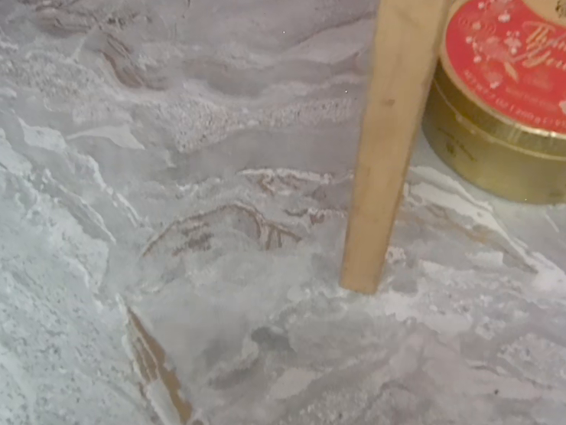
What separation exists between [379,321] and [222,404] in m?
0.065

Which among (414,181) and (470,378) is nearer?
(470,378)

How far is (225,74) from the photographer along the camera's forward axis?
0.893 ft

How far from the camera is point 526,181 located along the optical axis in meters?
0.212

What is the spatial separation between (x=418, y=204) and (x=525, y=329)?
63 millimetres

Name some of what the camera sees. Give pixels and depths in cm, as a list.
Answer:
- red-lidded gold tin [550, 86]: 20.7 cm

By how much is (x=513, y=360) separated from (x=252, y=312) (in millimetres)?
98

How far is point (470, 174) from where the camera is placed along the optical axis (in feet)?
0.742

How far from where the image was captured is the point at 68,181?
236 mm

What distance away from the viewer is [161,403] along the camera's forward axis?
18.2 cm

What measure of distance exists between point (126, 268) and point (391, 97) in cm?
13.4

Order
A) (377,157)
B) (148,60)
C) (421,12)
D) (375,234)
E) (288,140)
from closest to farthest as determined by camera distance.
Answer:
1. (421,12)
2. (377,157)
3. (375,234)
4. (288,140)
5. (148,60)

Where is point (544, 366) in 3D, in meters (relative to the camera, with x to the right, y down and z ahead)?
(0.095, 0.052, 0.186)

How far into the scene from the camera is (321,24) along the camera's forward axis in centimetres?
29.4

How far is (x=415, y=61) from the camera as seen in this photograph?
113 mm

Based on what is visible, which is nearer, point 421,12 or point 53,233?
point 421,12

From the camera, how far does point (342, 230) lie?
0.717 feet

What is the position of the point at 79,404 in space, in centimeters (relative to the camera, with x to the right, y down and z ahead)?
(-7.1, 6.3, 18.2)
